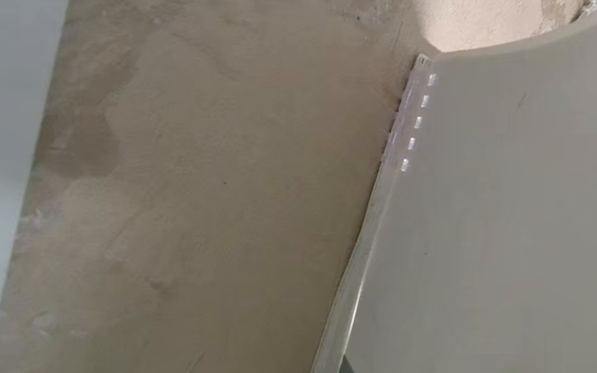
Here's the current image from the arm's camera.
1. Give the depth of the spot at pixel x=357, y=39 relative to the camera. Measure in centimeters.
approximately 18.6 cm
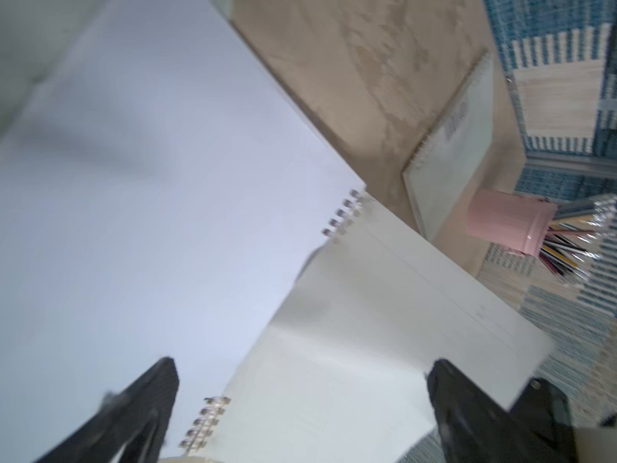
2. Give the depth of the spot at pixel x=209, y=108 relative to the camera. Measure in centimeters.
approximately 15.3 cm
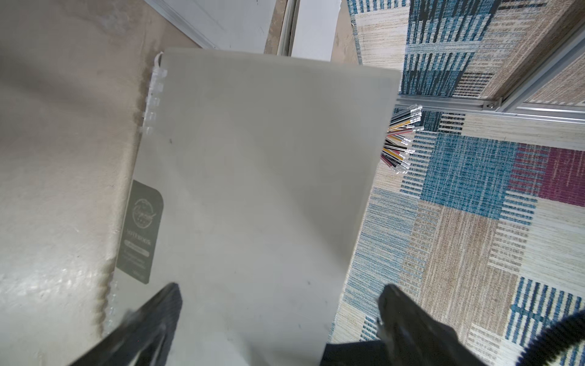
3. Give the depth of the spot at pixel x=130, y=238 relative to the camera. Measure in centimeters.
approximately 14.7 cm
